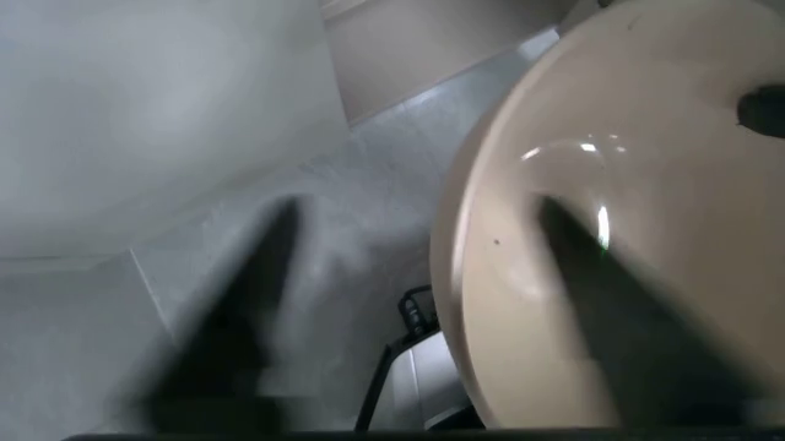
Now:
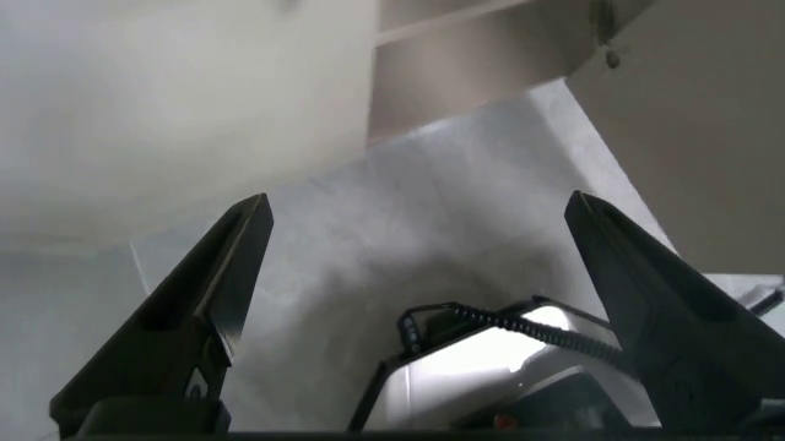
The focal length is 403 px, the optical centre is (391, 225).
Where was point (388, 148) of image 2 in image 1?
[376, 125]
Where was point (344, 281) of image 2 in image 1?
[346, 267]
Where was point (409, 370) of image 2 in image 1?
[412, 354]
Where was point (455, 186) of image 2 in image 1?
[451, 156]
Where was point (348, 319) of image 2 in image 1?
[356, 304]
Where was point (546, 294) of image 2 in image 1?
hidden
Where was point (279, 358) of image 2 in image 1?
[291, 349]
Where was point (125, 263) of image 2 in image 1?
[128, 273]
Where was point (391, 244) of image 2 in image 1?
[391, 224]
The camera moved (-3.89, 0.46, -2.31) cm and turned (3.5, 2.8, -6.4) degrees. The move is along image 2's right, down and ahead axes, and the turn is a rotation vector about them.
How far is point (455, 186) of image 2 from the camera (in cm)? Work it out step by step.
Same point in image 1: (451, 156)
Lens distortion: small
With the camera's turn undone = (451, 156) rotated by (-3.5, -2.8, 6.4) degrees = (436, 187)
Disparity in x = 436 - 455 = -19 px
Pixels from centre = 436 - 391 = 45 px
Depth = (focal length * move right - pixels from centre * move ahead) / disparity = (403 * (-3.89) - 45 * (-2.31)) / (-19) = (-1567.67 - (-103.95)) / (-19) = -1463.72 / (-19) = 77.0 cm
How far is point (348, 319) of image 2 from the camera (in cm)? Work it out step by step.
Same point in image 1: (356, 304)
Lens distortion: small
With the camera's turn undone = (356, 304) rotated by (-3.5, -2.8, 6.4) degrees = (325, 325)
Disparity in x = 325 - 348 = -23 px
Pixels from centre = 325 - 391 = -66 px
Depth = (focal length * move right - pixels from centre * move ahead) / disparity = (403 * (-3.89) - (-66) * (-2.31)) / (-23) = (-1567.67 - 152.46) / (-23) = -1720.13 / (-23) = 74.8 cm
